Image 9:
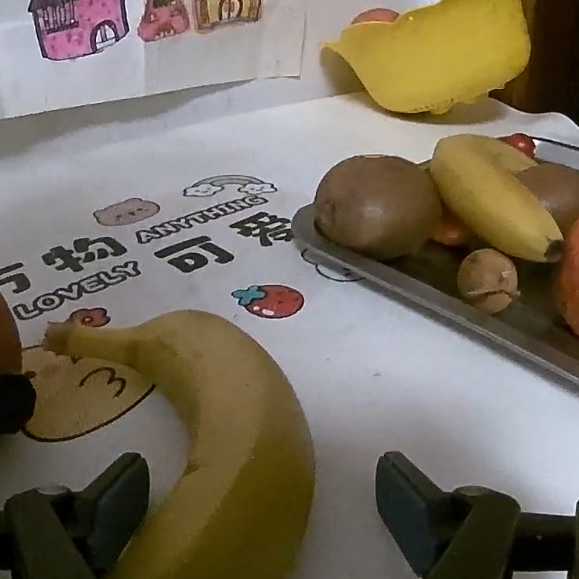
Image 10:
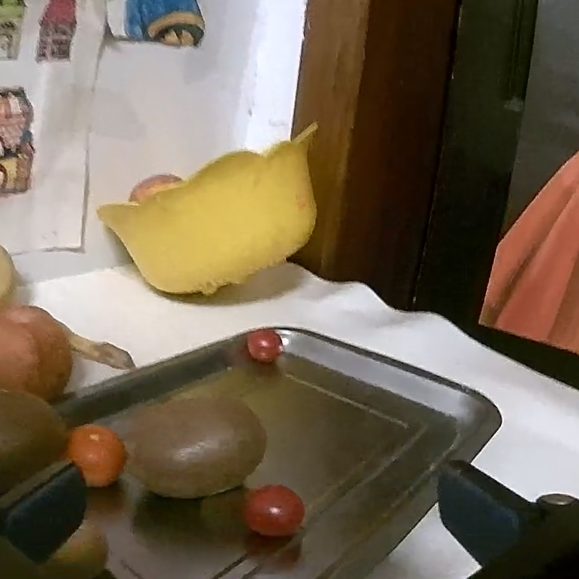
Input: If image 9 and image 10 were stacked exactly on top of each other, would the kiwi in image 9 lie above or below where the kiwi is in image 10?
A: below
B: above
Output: B
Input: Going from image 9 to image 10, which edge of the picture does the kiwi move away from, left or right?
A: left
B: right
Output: B
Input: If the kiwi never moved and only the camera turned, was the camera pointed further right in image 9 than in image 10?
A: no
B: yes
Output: A
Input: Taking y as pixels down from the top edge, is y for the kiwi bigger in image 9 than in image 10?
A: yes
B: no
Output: B
